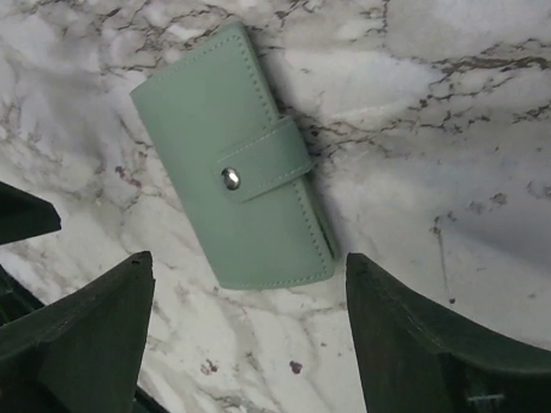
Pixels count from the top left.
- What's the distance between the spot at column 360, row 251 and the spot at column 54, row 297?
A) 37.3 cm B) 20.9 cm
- A)
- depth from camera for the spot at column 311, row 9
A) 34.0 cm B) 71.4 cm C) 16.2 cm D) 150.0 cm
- C)
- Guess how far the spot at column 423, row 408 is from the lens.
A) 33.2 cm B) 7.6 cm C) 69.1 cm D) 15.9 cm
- B)
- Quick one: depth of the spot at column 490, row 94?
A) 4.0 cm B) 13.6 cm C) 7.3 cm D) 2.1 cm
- B)
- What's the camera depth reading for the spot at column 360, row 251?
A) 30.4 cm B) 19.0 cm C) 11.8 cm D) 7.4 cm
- B)
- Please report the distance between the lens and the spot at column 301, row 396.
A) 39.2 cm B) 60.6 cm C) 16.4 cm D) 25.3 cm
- D)
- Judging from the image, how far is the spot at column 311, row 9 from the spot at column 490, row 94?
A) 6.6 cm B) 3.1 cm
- A)
